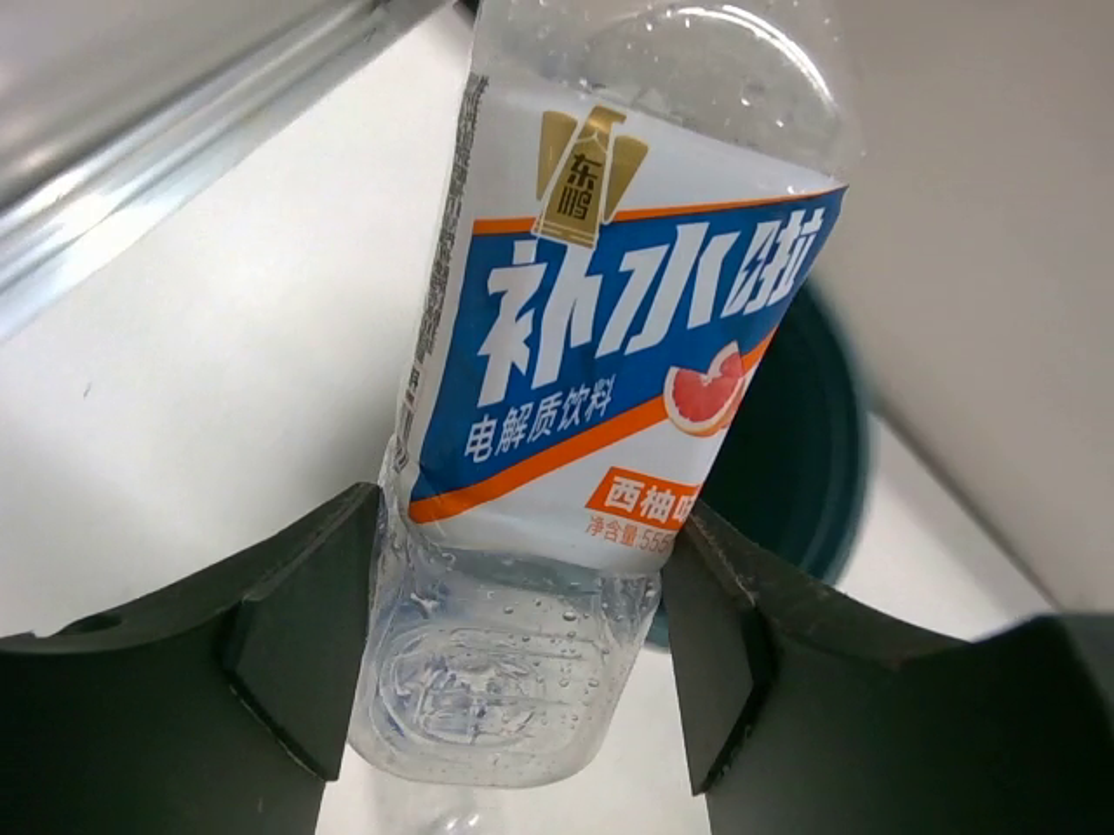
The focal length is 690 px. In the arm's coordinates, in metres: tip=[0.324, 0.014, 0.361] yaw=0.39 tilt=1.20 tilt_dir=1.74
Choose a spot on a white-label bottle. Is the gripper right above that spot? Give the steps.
White-label bottle: at (610, 333)
Spot straight below the gripper: (519, 500)
Error right in the image ≈ -0.012 m (measured parallel to the ground, though from here the point appears right of the landing spot)
Error up in the image ≈ 0.017 m
Image right, in the arm's axes = (cos(yaw), sin(yaw)) = (cos(0.39), sin(0.39)) = (0.925, 0.380)
Image up, in the arm's axes = (-sin(yaw), cos(yaw)) = (-0.380, 0.925)
Move = error right × image right + error up × image up = -0.012 × (0.925, 0.380) + 0.017 × (-0.380, 0.925) = (-0.018, 0.011) m
New position = tip + move = (0.324, 0.014) + (-0.018, 0.011) = (0.306, 0.025) m
Length of the move = √((-0.018)² + 0.011²) = 0.021 m
Lined up (within 0.02 m)? 0.021 ≥ 0.02, so no
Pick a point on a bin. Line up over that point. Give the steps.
Bin: at (817, 454)
Spot straight below the gripper: (519, 500)
Error right in the image ≈ 0.245 m
Error up in the image ≈ 0.058 m
Image right, in the arm's axes = (cos(yaw), sin(yaw)) = (cos(0.39), sin(0.39)) = (0.925, 0.380)
Image up, in the arm's axes = (-sin(yaw), cos(yaw)) = (-0.380, 0.925)
Move = error right × image right + error up × image up = 0.245 × (0.925, 0.380) + 0.058 × (-0.380, 0.925) = (0.205, 0.147) m
New position = tip + move = (0.324, 0.014) + (0.205, 0.147) = (0.529, 0.161) m
Length of the move = √(0.205² + 0.147²) = 0.252 m
Lined up before moving (within 0.02 m)? 0.252 ≥ 0.02, so no
